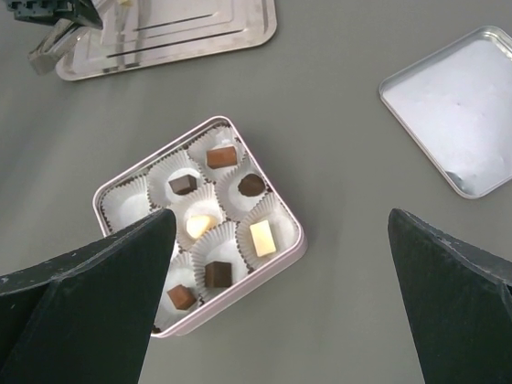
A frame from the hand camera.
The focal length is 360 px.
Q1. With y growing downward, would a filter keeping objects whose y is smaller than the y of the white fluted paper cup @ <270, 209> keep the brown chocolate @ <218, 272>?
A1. no

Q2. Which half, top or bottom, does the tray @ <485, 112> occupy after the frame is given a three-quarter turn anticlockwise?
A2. bottom

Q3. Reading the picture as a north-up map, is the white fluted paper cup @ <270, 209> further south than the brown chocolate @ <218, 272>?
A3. no

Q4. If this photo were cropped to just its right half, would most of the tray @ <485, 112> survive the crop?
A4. yes

